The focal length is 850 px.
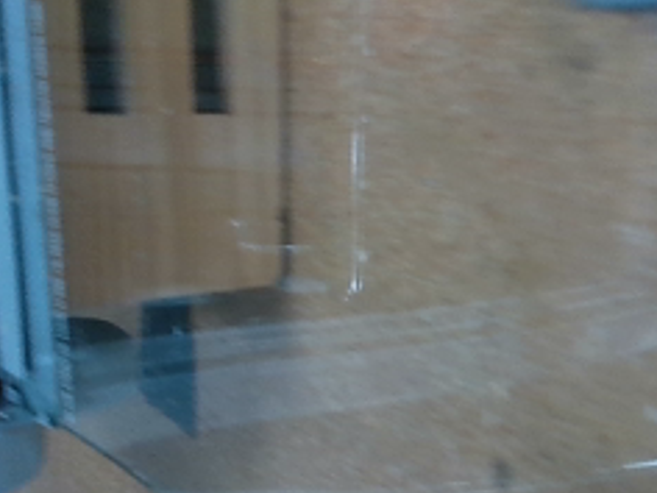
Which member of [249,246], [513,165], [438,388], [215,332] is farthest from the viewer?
[215,332]

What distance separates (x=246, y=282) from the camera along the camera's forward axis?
0.217m

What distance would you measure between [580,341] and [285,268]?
0.324 feet

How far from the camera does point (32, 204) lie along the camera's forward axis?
6.81 inches

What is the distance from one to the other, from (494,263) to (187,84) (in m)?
0.088

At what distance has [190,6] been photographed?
0.648 feet

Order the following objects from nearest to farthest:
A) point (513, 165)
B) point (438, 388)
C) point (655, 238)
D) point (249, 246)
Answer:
point (655, 238), point (513, 165), point (438, 388), point (249, 246)

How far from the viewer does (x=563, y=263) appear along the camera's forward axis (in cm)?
14.0

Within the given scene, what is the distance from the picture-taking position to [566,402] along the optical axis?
5.60 inches

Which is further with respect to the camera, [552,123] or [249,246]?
[249,246]

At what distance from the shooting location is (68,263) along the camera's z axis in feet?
0.637

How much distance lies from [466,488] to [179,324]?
0.134m

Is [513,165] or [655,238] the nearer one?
[655,238]

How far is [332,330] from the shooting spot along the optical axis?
207mm

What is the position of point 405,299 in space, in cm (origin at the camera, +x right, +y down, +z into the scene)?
(1.6, 1.1, 18.0)

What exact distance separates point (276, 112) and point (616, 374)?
112 mm

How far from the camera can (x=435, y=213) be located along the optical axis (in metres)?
0.167

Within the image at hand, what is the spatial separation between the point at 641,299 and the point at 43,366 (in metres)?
0.121

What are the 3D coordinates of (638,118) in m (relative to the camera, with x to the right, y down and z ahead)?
(0.045, -0.019, 0.124)

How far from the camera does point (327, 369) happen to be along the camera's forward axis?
21.2 centimetres

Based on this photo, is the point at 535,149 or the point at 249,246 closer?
the point at 535,149

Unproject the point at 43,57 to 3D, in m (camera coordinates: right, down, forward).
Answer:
(-0.056, -0.038, 0.173)

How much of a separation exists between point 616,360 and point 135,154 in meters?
0.117
